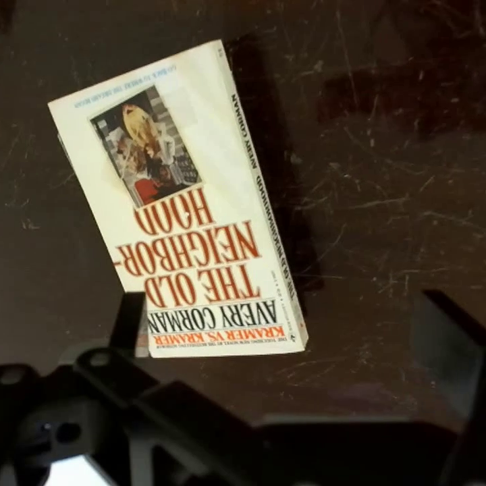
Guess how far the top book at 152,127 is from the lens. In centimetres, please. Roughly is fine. 27 centimetres
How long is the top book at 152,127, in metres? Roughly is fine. 0.18 metres
